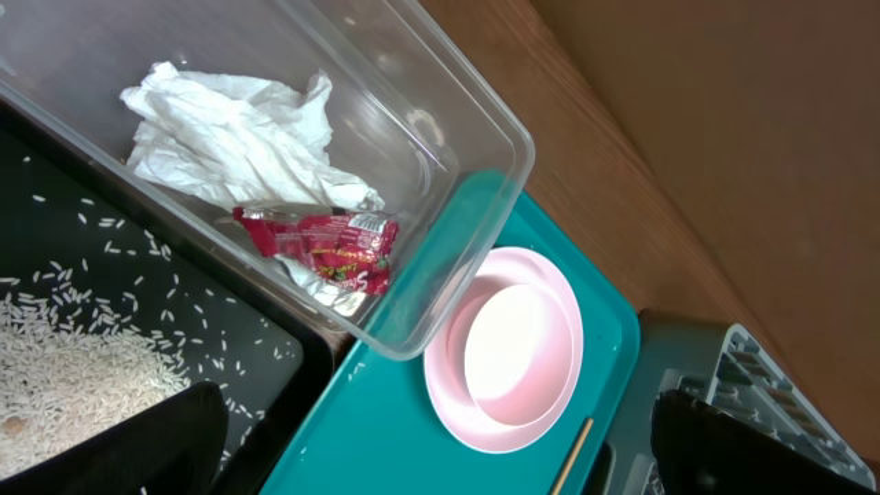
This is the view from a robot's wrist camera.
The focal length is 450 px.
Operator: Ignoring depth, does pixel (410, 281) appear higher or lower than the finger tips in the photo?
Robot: higher
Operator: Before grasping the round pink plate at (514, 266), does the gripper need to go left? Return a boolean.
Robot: false
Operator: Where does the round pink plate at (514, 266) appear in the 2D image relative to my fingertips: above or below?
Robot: above
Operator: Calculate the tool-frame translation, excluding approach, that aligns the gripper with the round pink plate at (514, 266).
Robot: 6.9 cm right / 13.0 cm down
